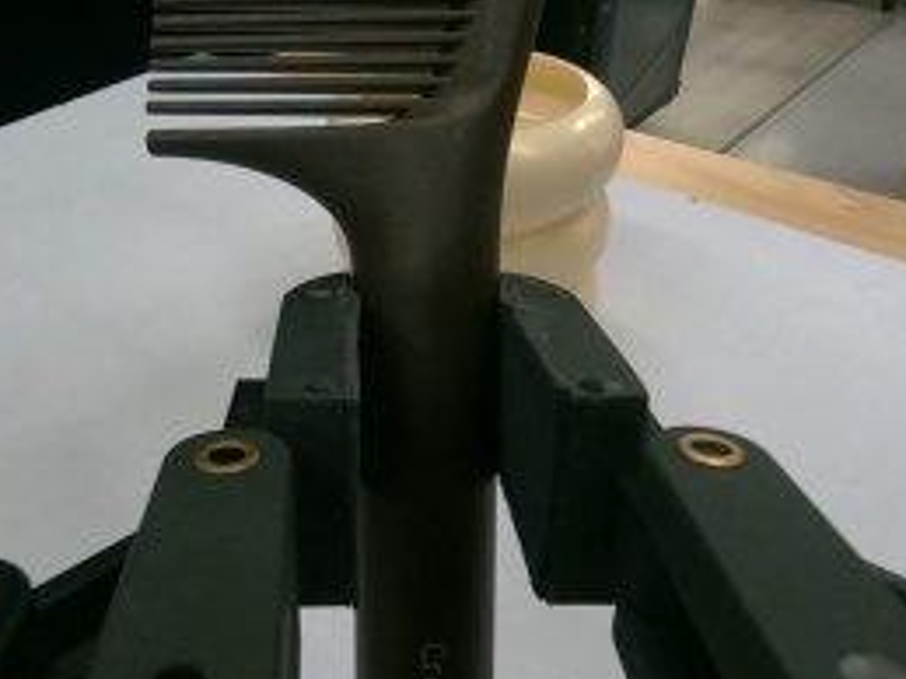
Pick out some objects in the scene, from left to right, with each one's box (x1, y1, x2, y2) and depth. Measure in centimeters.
1. cream plastic bangle: [500, 196, 609, 290], 25.9 cm
2. cream plastic bangle: [504, 52, 626, 231], 23.6 cm

